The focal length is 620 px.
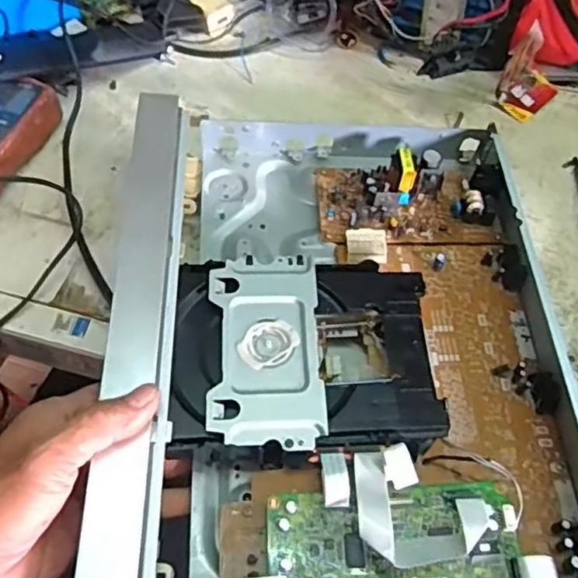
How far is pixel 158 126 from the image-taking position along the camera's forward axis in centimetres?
48.7

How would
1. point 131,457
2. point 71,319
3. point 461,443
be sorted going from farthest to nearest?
1. point 71,319
2. point 461,443
3. point 131,457

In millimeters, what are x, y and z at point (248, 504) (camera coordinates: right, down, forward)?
(-22, 129, 366)

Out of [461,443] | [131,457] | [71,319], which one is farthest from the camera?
[71,319]

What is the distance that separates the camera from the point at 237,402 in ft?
1.214

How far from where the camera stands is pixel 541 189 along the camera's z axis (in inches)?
21.28

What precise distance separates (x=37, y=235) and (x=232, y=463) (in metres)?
0.265

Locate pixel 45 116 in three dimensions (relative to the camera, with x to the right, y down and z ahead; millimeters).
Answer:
(-207, -147, 572)

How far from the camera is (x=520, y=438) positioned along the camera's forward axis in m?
0.395

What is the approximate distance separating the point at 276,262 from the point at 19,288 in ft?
0.685

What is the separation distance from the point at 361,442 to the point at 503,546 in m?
0.101

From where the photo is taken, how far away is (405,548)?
325 millimetres

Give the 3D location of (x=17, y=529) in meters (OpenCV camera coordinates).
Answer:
(-0.131, 0.119, 0.312)

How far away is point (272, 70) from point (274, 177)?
162 millimetres

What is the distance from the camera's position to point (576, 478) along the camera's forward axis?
0.379 metres

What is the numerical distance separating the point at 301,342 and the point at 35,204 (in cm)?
28.6

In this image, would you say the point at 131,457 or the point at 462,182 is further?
the point at 462,182

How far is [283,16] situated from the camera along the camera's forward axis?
671 mm

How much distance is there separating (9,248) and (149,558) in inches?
11.88

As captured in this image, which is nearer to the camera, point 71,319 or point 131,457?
point 131,457

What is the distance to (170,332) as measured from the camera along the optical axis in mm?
395

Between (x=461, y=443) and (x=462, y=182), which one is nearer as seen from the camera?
(x=461, y=443)

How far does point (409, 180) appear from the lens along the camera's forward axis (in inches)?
19.10
